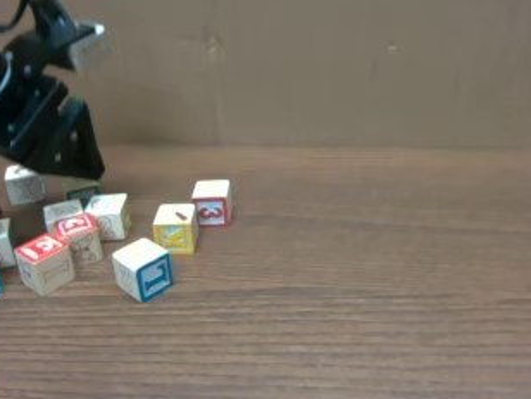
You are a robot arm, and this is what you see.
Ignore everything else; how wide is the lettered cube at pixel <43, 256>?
3.9 cm
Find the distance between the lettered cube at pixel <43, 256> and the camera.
40.6 cm
